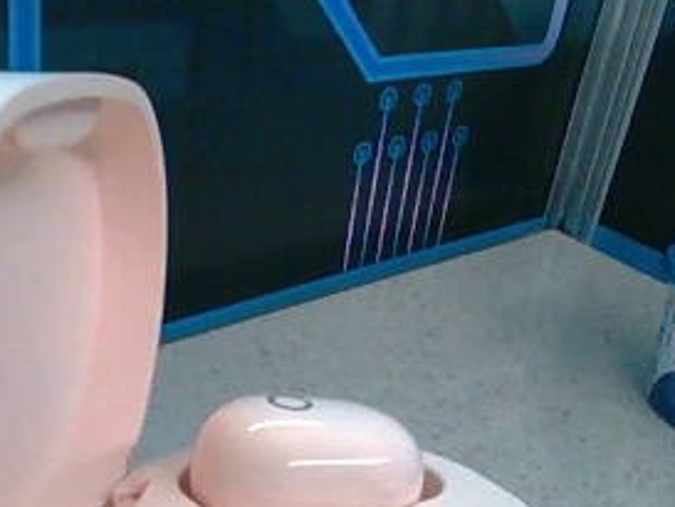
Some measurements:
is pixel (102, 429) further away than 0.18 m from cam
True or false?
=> False.
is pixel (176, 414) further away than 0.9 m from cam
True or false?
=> False.
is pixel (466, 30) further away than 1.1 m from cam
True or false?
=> False.
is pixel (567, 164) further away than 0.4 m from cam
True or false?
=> True.
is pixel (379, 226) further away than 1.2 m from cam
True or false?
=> False.
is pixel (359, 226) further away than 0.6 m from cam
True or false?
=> True.
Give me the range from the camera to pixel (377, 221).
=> 0.757 m.
